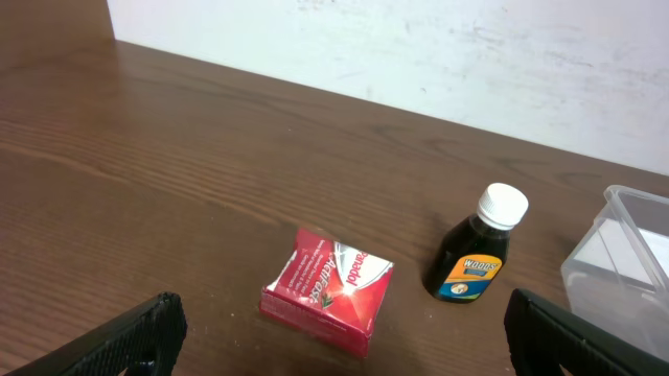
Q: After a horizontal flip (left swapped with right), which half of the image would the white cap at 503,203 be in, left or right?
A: left
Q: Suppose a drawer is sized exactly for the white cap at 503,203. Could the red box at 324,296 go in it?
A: no
